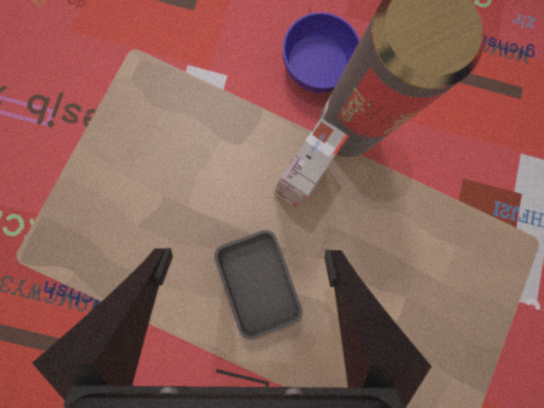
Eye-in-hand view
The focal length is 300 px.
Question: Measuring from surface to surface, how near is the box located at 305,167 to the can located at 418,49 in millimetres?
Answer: 11 mm

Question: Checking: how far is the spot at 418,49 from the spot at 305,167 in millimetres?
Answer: 83 mm

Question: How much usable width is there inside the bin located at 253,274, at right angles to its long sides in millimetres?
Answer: 46 mm

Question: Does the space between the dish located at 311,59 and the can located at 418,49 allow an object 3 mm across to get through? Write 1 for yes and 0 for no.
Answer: 1

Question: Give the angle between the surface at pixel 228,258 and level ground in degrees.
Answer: 0 degrees

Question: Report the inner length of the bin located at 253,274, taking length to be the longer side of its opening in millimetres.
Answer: 71 mm

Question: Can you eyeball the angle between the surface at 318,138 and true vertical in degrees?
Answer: 90 degrees

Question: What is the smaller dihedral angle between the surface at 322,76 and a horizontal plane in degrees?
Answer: 0 degrees

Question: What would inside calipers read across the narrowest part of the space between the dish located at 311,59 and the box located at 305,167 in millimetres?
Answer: 47 mm

